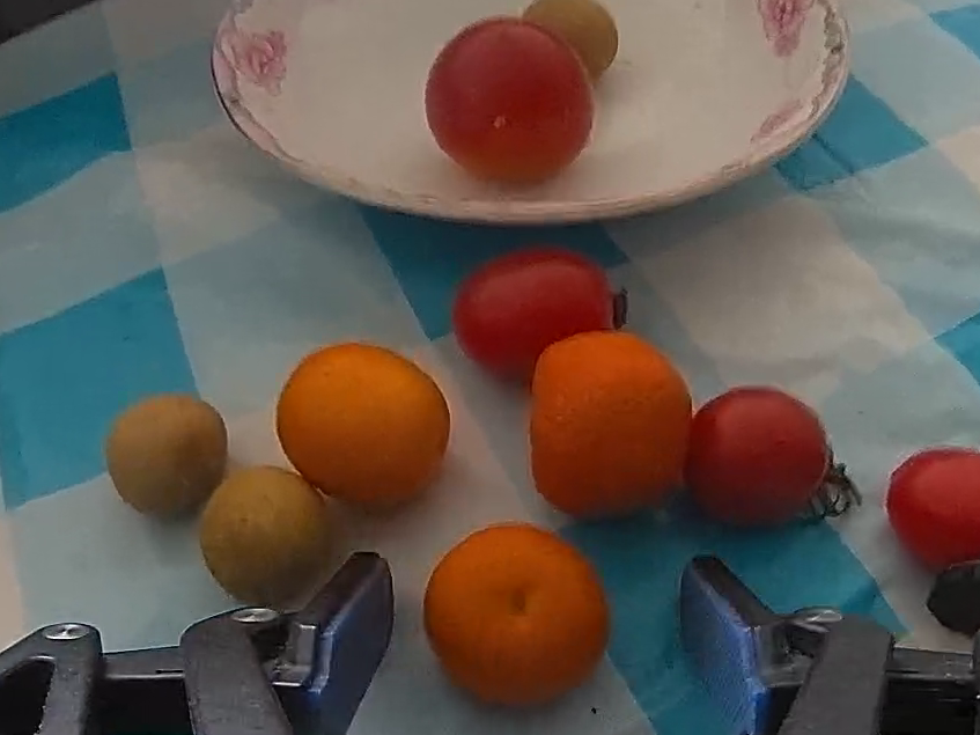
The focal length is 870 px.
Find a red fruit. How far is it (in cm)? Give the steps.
Location: (508, 94)
Endpoints: (442, 48), (577, 154)
Size in pixels = sqrt((577 - 442)^2 + (154 - 48)^2) = 172 px
Actual size ≈ 4.3 cm
Distance from the camera = focal length * actual size / size in pixels = 870 * 4.3 / 172 = 21.8 cm
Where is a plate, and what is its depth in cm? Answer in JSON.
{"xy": [727, 67], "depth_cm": 25.4}
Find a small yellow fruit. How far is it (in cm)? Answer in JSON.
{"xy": [168, 449], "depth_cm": 16.5}
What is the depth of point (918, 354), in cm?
20.3
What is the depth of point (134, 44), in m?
0.285
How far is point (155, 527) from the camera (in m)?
0.175
